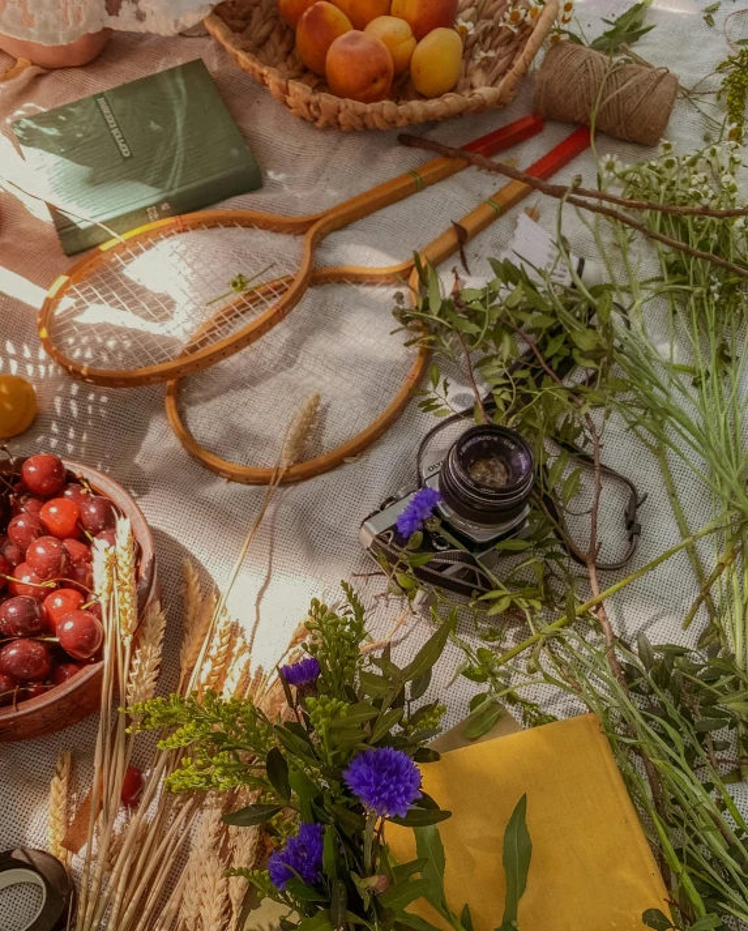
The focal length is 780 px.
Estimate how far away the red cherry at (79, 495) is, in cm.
72.9
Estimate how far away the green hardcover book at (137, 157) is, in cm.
103.2
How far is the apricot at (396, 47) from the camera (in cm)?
106.2
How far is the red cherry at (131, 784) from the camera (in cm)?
70.8
